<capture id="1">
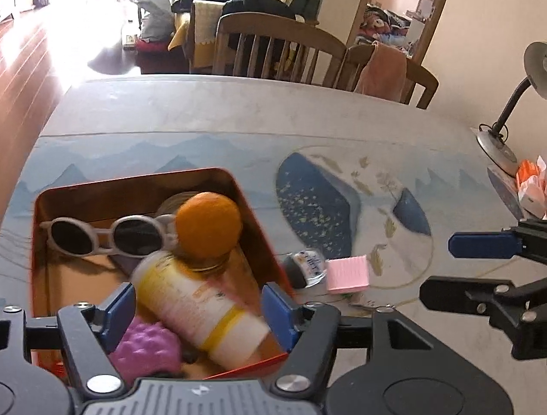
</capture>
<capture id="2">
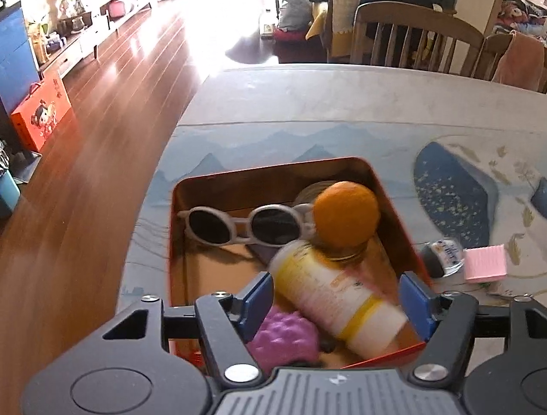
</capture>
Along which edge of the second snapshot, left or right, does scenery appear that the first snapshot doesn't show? Left
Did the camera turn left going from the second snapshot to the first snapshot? No
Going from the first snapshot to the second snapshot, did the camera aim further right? No
